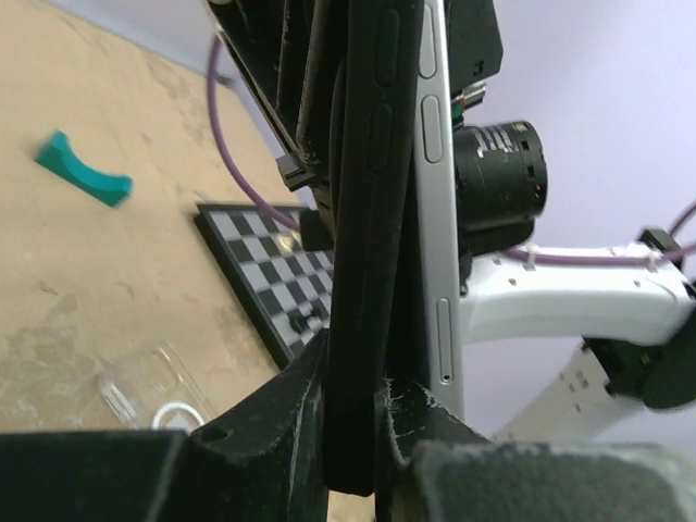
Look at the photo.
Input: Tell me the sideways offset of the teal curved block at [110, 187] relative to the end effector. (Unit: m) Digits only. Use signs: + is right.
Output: -0.24
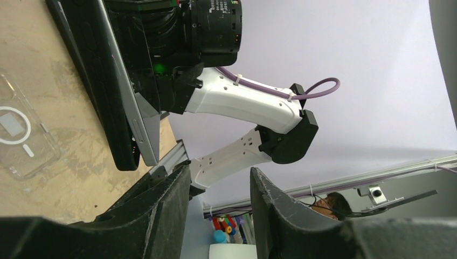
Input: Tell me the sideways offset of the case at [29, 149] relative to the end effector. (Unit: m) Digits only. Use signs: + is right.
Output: -0.29
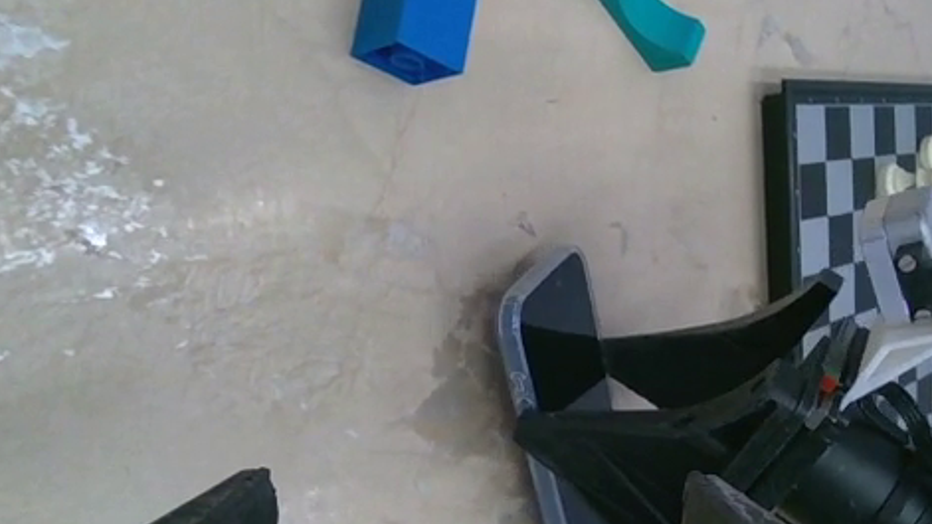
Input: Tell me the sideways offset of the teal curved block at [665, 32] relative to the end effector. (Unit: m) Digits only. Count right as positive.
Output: 0.08
